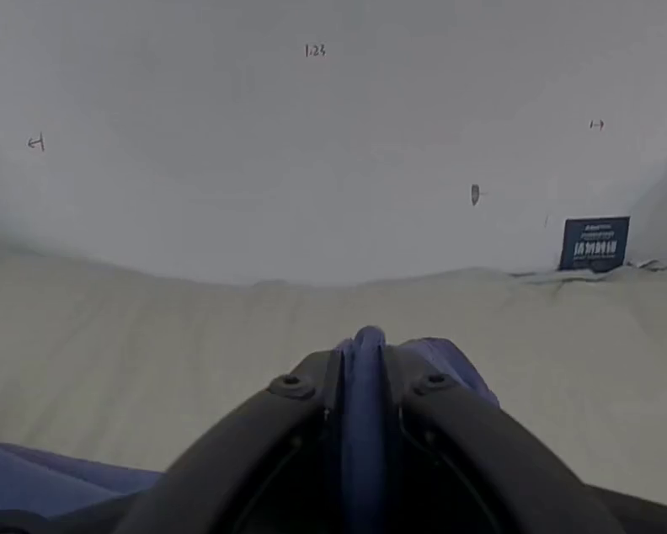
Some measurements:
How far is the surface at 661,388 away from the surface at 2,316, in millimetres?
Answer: 1094
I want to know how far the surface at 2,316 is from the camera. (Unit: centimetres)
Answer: 76.6
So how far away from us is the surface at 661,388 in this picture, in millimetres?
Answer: 599
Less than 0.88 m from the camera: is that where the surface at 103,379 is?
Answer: yes
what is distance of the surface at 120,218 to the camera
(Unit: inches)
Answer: 39.5
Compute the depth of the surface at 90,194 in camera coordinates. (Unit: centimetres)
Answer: 98.2
